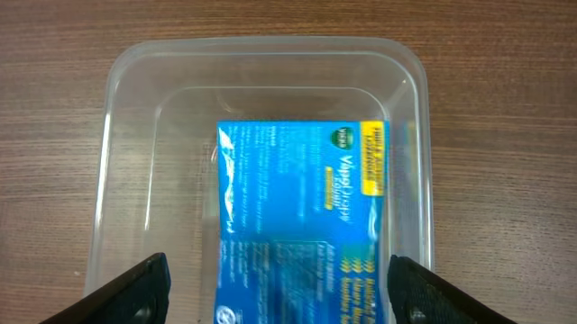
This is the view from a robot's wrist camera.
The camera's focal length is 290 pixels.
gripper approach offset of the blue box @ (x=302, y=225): 3.6 centimetres
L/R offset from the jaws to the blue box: right by 0.7 centimetres
